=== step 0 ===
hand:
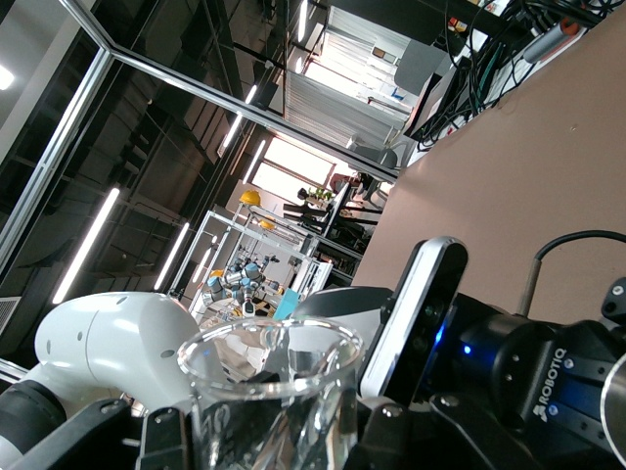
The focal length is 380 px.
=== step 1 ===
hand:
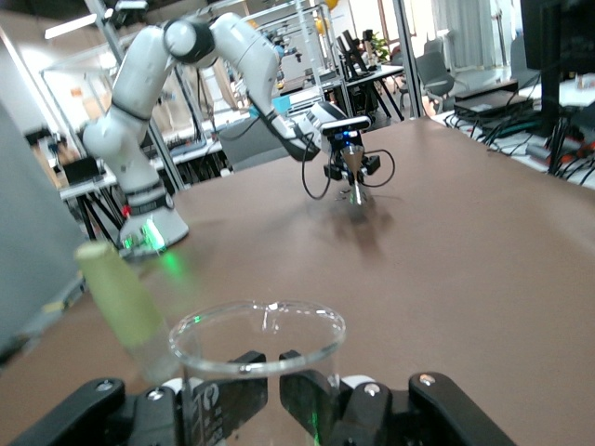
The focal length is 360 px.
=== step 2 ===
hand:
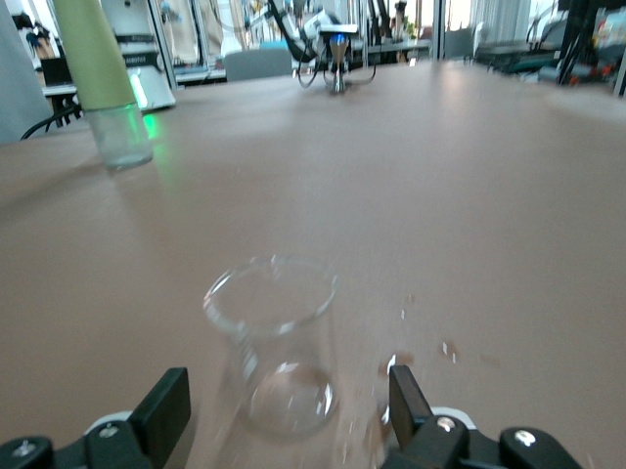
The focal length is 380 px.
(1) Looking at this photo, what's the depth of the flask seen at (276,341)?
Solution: 20.5 cm
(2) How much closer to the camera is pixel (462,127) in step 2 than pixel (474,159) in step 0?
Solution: 17.3 cm
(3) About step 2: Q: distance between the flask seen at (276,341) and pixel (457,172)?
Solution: 29.2 cm
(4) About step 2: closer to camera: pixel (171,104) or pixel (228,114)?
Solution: pixel (228,114)
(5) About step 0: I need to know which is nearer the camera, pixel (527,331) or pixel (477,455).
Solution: pixel (477,455)
